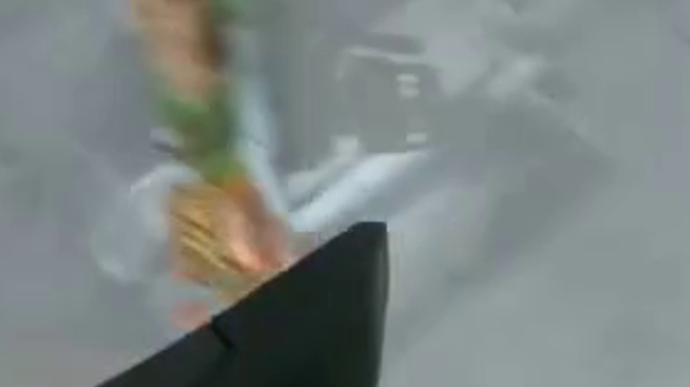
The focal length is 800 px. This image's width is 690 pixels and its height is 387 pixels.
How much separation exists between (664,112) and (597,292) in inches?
2.58

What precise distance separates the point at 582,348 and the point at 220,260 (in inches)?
4.86

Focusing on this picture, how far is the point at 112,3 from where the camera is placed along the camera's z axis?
0.234 metres

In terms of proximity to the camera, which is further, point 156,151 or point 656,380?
point 656,380

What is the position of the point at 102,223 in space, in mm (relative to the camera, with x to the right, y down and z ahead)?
(-68, 8, 246)

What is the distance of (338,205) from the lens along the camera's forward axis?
251 millimetres

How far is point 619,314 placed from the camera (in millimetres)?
268

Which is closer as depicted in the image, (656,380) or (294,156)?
(294,156)

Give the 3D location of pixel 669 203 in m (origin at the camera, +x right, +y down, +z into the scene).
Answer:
(0.111, 0.004, 0.262)

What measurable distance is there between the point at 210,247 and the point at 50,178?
48 mm

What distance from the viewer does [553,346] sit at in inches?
10.55

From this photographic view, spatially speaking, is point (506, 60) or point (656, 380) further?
point (656, 380)

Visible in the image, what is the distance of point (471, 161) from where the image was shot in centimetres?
25.2

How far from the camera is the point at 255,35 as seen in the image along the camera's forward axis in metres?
0.239

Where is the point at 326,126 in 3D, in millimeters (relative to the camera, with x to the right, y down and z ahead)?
(-5, -20, 246)

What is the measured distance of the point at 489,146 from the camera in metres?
0.252

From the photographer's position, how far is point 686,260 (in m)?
0.266

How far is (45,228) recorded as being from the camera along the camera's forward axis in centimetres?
24.5

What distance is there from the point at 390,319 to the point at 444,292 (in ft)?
0.063

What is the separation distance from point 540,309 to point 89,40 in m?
0.161

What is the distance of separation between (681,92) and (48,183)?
0.198 meters
